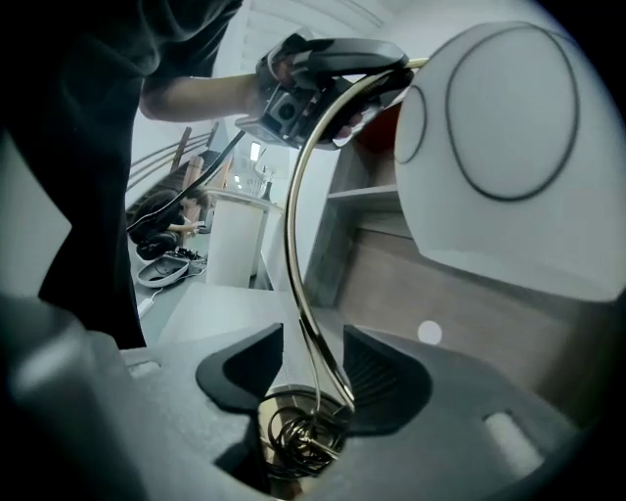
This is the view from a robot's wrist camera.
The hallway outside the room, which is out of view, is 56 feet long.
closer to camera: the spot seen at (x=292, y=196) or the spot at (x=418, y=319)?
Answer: the spot seen at (x=292, y=196)
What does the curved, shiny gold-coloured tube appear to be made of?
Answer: It appears to be made of metal.
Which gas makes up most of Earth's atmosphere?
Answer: Nitrogen
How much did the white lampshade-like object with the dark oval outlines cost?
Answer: The photo can't show its price, so I can't tell.
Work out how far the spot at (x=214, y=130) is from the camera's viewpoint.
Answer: 3487 mm
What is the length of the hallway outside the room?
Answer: 56 feet
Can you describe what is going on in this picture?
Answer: A wide-angle view past two dark gripper jaws shows a curved gold-coloured tube, a person in dark clothing holding a black device near its top, and a large white lampshade-like object on the right.
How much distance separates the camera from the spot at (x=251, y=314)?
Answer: 325 mm
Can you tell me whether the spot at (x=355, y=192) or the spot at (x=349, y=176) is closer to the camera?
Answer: the spot at (x=355, y=192)
